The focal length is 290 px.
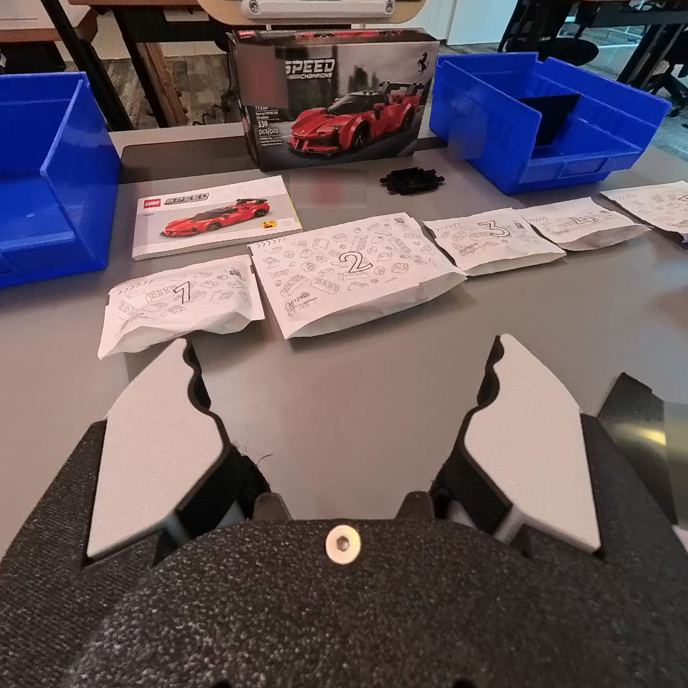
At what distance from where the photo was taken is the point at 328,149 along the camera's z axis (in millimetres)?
451

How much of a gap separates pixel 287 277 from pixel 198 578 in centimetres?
26.9

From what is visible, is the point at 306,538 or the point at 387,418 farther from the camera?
the point at 387,418

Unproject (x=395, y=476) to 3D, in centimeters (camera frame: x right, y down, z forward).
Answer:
(3.7, 9.5, 20.6)

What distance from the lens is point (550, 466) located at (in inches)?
2.59

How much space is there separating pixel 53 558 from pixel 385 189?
1.589 ft

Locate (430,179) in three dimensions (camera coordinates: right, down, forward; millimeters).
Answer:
(132, -251, 439)

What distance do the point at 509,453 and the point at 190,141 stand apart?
654 mm

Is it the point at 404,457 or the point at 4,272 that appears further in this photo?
the point at 4,272

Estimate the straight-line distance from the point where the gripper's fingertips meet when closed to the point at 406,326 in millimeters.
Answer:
155

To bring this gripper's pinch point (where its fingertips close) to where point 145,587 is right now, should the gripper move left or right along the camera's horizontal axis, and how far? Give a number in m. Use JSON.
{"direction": "left", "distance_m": 0.031}

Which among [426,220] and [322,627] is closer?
[322,627]

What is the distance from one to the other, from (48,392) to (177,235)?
20.8 centimetres

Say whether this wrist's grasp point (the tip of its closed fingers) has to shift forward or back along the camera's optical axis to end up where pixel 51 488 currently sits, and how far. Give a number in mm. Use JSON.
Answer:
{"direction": "back", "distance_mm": 81}

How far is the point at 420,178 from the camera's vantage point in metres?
0.449

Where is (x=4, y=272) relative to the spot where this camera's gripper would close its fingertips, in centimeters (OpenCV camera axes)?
(-32.2, -5.9, 12.9)

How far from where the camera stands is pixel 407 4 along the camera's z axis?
0.425 metres

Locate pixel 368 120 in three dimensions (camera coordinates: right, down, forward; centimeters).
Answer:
(3.7, -33.5, 43.3)

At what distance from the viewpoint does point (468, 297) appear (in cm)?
31.0

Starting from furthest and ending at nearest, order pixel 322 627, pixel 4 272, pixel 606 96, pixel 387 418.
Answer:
pixel 606 96 > pixel 4 272 > pixel 387 418 > pixel 322 627

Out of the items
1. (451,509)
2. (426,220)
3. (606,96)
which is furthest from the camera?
(606,96)

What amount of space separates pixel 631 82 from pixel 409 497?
3.896 m

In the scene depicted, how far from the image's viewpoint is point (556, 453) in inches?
2.69

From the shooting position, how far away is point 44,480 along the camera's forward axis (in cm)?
19.8

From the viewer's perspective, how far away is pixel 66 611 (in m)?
0.046

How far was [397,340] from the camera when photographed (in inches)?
10.83

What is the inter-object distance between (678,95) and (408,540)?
14.802ft
